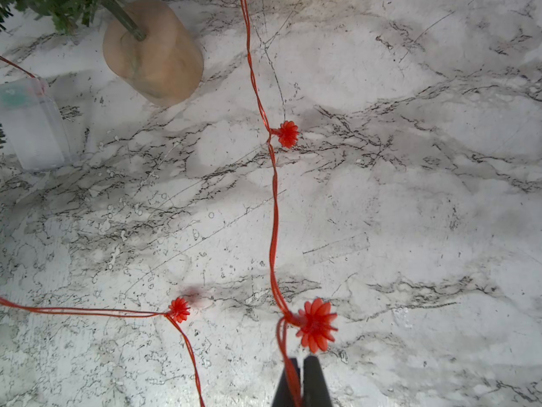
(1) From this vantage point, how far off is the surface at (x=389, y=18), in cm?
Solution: In camera coordinates, the surface at (x=389, y=18) has a depth of 27.2cm.
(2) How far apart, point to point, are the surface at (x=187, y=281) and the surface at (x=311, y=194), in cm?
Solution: A straight line from the surface at (x=187, y=281) to the surface at (x=311, y=194) would be 13.8cm long.
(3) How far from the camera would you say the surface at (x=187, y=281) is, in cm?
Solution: The camera sees the surface at (x=187, y=281) at a depth of 27.6cm.
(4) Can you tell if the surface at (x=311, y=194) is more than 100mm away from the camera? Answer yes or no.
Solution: Yes
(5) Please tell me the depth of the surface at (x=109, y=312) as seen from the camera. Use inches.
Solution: In camera coordinates, the surface at (x=109, y=312) has a depth of 11.4in.
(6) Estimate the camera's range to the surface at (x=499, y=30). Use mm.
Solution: The surface at (x=499, y=30) lies at roughly 246mm from the camera.
